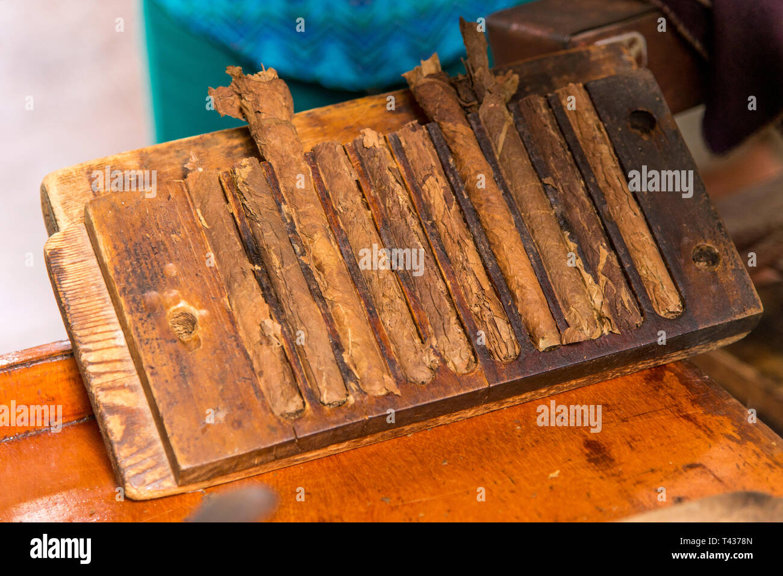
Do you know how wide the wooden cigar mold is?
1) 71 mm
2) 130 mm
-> 2)
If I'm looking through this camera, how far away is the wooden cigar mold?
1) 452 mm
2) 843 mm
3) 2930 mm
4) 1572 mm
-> 1)
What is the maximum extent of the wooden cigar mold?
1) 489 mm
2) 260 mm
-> 2)
